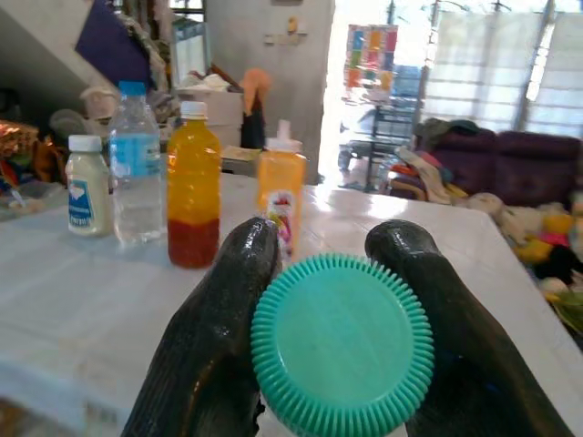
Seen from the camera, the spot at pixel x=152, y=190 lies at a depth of 50.1 centimeters.
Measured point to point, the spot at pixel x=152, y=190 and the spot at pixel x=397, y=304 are 48.4 centimeters apart.
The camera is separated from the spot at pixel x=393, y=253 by 8.0 centimeters.
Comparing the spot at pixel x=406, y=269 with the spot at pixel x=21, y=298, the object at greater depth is the spot at pixel x=21, y=298.
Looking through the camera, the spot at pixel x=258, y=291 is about 7.0 centimeters away.
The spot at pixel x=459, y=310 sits 6.4 centimeters from the camera.
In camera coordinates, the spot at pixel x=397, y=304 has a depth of 6.5 centimeters.
